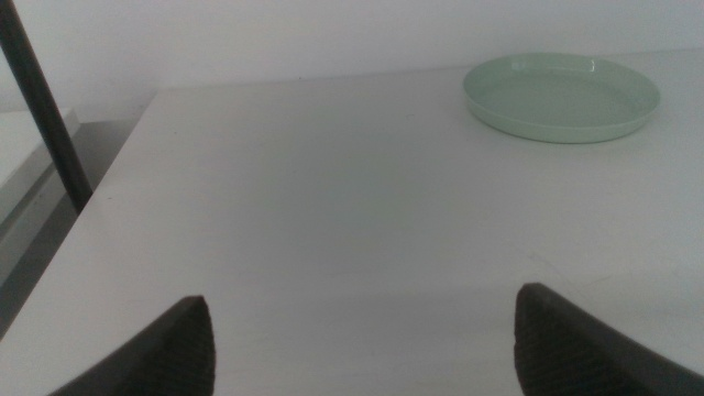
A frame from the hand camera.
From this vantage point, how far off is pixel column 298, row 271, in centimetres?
The depth is 33.1 centimetres.

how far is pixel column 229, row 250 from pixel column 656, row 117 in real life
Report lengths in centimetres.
Straight line: 42.4 centimetres.

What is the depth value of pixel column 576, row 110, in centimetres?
Depth: 50.6 centimetres.

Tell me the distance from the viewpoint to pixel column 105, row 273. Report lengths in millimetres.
Approximately 340 millimetres.

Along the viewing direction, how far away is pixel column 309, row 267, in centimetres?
Estimated at 33.4 centimetres.

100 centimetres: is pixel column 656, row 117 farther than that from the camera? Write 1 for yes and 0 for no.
0

